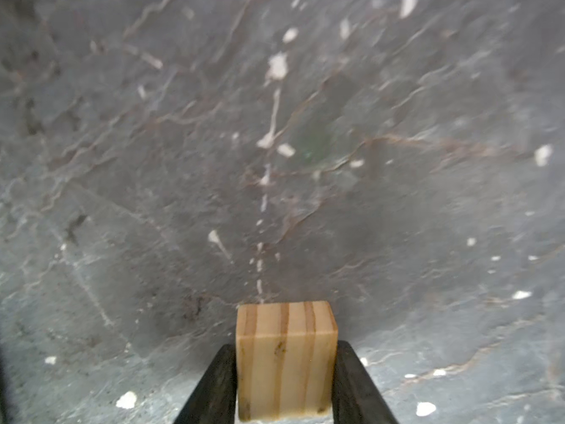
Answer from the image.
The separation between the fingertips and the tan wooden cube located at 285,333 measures 18 mm.
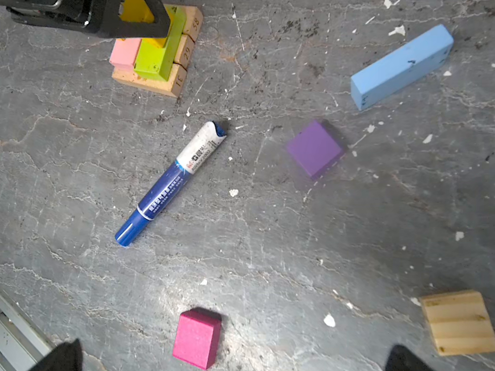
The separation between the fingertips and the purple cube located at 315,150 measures 158 mm.
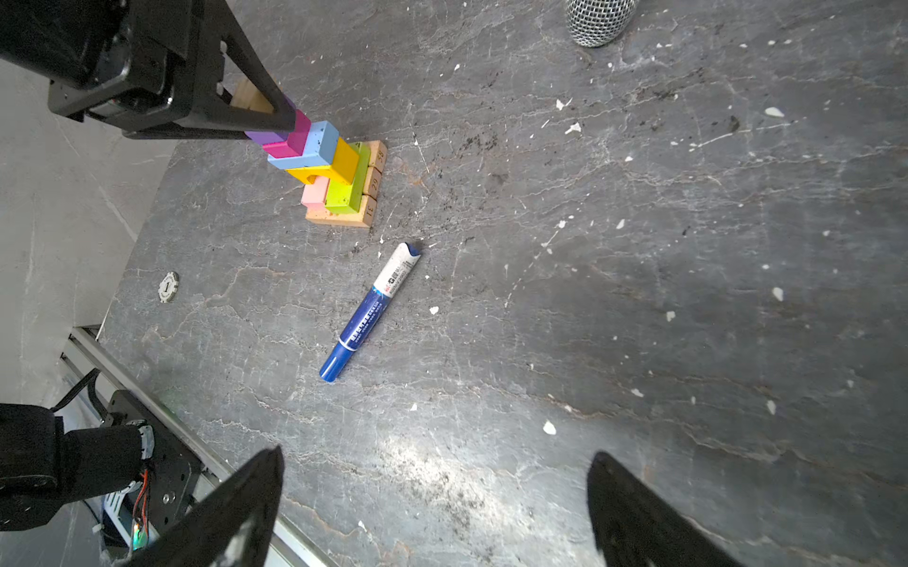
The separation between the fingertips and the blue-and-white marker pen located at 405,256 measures 179 mm.
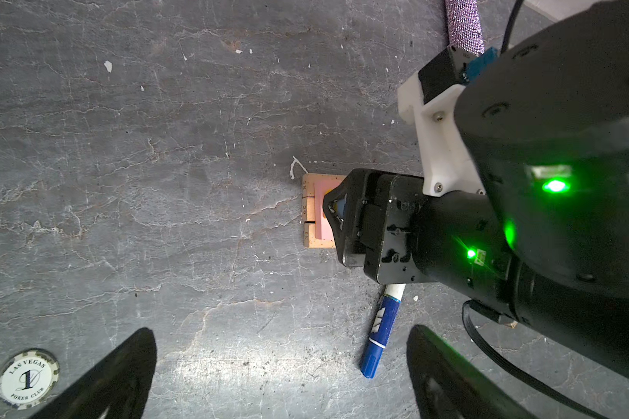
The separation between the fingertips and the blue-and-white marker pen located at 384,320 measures 249 mm.
